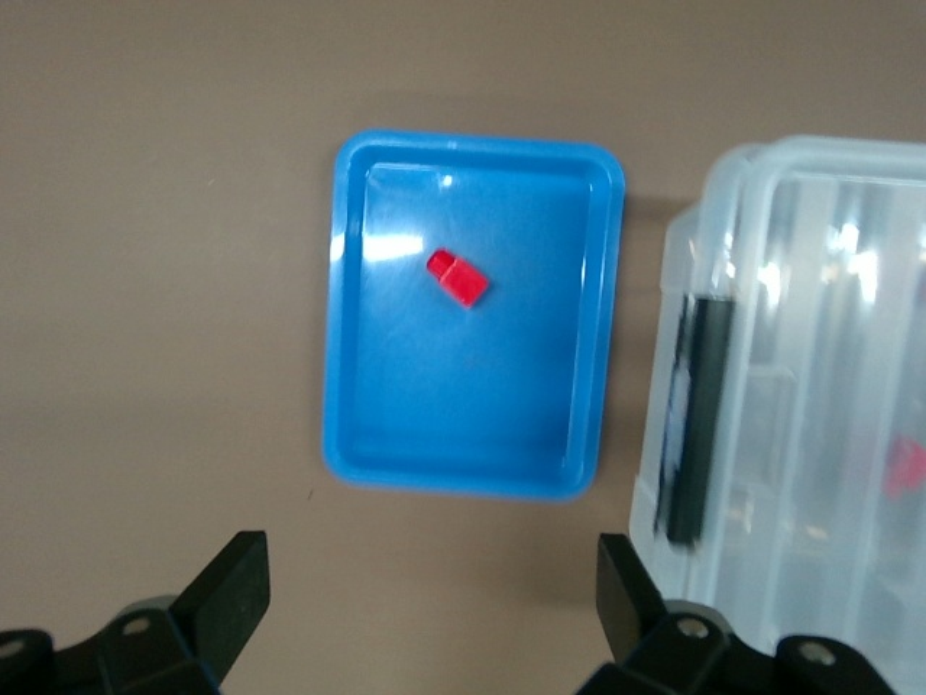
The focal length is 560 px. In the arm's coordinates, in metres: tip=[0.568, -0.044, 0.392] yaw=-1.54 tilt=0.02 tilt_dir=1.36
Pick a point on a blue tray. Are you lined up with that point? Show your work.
Blue tray: at (452, 397)
Going straight down, the gripper lands at: (463, 382)
Offset right in the image ≈ -0.012 m
Offset up in the image ≈ -0.015 m
Image right, in the arm's axes = (cos(yaw), sin(yaw)) = (cos(-1.54), sin(-1.54)) = (0.031, -1.000)
Image up, in the arm's axes = (-sin(yaw), cos(yaw)) = (1.000, 0.031)
Move = offset right × image right + offset up × image up = -0.012 × (0.031, -1.000) + (-0.015) × (1.000, 0.031) = (-0.015, 0.012) m
New position = tip + move = (0.568, -0.044) + (-0.015, 0.012) = (0.553, -0.032) m
Length of the move = √((-0.015)² + 0.012²) = 0.019 m
Lined up (within 0.02 m)? 0.019 < 0.02, so yes
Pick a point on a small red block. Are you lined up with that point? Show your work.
Small red block: at (465, 283)
Going straight down, the gripper lands at: (463, 382)
Offset right in the image ≈ 0.003 m
Offset up in the image ≈ 0.097 m
Image right, in the arm's axes = (cos(yaw), sin(yaw)) = (cos(-1.54), sin(-1.54)) = (0.031, -1.000)
Image up, in the arm's axes = (-sin(yaw), cos(yaw)) = (1.000, 0.031)
Move = offset right × image right + offset up × image up = 0.003 × (0.031, -1.000) + 0.097 × (1.000, 0.031) = (0.097, 0.000) m
New position = tip + move = (0.568, -0.044) + (0.097, 0.000) = (0.665, -0.044) m
Length of the move = √(0.097² + 0.000²) = 0.097 m
Lined up (within 0.02 m)? 0.097 ≥ 0.02, so no
